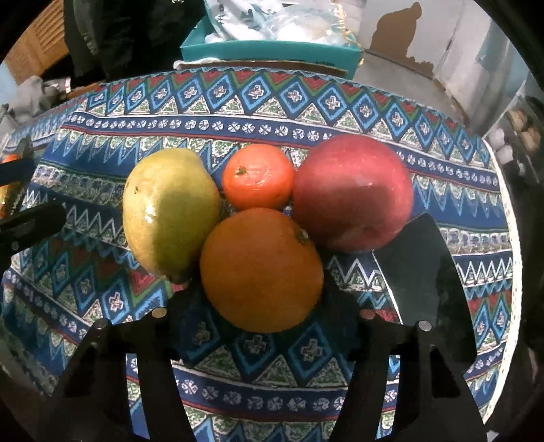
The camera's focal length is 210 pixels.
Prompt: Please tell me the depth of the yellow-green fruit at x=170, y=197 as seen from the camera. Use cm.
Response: approximately 9.0 centimetres

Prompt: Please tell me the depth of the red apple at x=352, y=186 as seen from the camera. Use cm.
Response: approximately 8.6 centimetres

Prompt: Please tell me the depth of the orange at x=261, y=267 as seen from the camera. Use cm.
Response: approximately 8.2 centimetres

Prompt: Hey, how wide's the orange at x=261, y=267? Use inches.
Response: approximately 2.1 inches

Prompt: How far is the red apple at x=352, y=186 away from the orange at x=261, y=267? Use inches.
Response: approximately 2.1 inches

